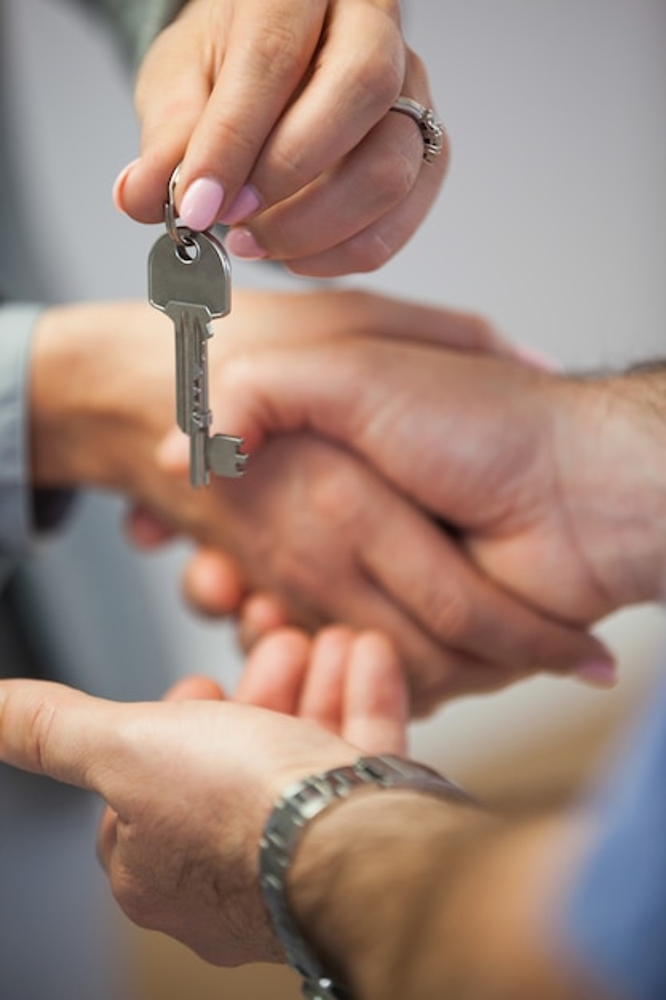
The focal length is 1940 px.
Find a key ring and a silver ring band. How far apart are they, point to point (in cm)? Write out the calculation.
Key ring: at (171, 221), depth ≈ 49.3 cm
Silver ring band: at (424, 125), depth ≈ 51.1 cm
Gap across the image ≈ 7.1 cm
Depth gap = 51.1 - 49.3 = 1.8 cm
Straight-line distance = √(gap across the image² + depth gap²) = √(7.1² + 1.8²) = 7.3 cm
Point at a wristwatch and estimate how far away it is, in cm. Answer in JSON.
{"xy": [294, 826], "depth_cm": 47.4}
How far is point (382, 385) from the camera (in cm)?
65.3
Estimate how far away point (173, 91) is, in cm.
49.8
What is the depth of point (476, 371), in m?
0.666
